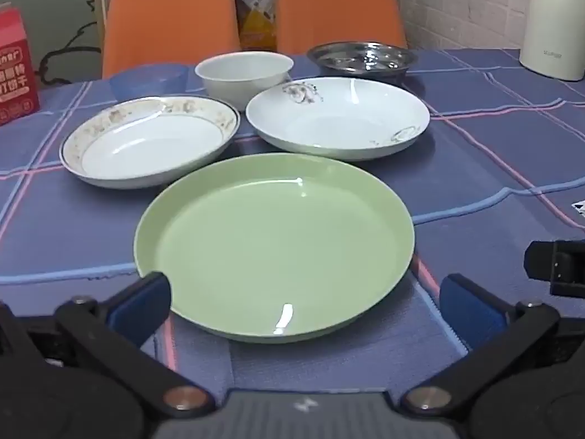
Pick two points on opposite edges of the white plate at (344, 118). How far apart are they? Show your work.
Actual size ≈ 17.2 cm
Opposite edges: (250, 102), (423, 131)
Size in the image = √((423 - 250)² + (131 - 102)²) = 175 px
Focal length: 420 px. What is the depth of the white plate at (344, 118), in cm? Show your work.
Depth = focal length × actual size / size in the image = 420 × 17.2 / 175 = 41.3 cm
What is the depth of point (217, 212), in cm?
29.8
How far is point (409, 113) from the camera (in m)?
0.409
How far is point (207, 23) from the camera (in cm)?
95.1
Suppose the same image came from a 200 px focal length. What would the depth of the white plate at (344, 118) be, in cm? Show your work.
Depth = focal length × actual size / size in the image = 200 × 17.2 / 175 = 19.7 cm
